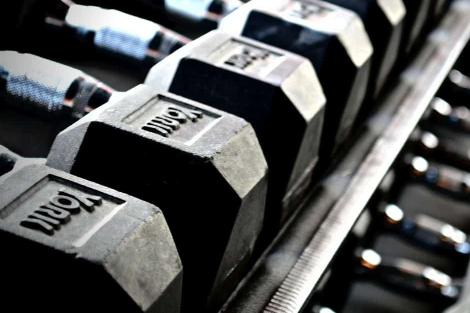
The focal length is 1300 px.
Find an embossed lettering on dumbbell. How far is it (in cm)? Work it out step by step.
Position in the image: (60, 210)
Edge pixels: (23, 226), (100, 196)
Apparent size = sqrt((100 - 23)^2 + (226 - 196)^2) = 83 px
Real size ≈ 6.1 cm
Distance = focal length * real size / apparent size = 1300 * 6.1 / 83 = 95.5 cm
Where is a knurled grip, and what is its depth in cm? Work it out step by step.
Position in the image: (114, 30)
Edge pixels: (67, 13), (151, 43)
Apparent size = sqrt((151 - 67)^2 + (43 - 13)^2) = 89 px
Real size ≈ 9.0 cm
Distance = focal length * real size / apparent size = 1300 * 9.0 / 89 = 131.5 cm
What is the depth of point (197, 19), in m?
1.43
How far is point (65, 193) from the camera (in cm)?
97.7
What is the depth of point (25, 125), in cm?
125.9
